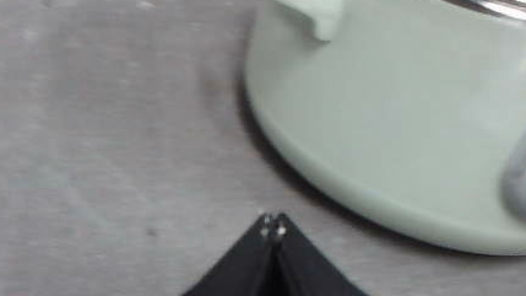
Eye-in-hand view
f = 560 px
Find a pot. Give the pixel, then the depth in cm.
[448, 87], 22.8cm
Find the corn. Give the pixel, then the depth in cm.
not visible
